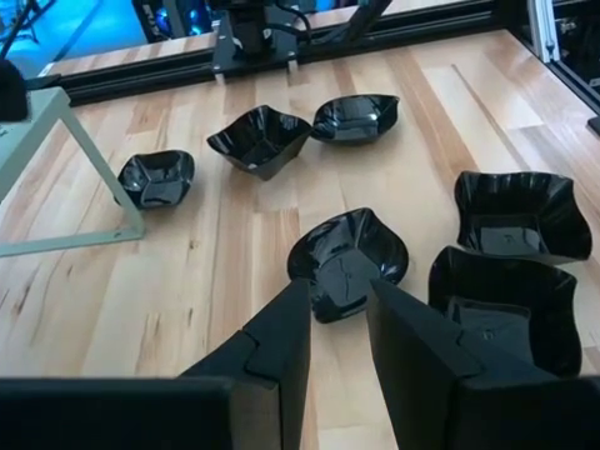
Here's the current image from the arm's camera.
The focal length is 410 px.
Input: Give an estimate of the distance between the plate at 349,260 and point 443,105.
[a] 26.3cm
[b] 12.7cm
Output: [a] 26.3cm
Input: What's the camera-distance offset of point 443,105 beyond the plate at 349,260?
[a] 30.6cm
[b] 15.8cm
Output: [b] 15.8cm
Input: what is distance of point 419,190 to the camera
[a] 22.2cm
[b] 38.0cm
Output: [b] 38.0cm
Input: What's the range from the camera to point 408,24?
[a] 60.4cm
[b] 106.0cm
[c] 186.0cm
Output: [a] 60.4cm
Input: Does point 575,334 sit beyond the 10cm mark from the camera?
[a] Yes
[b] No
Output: [a] Yes
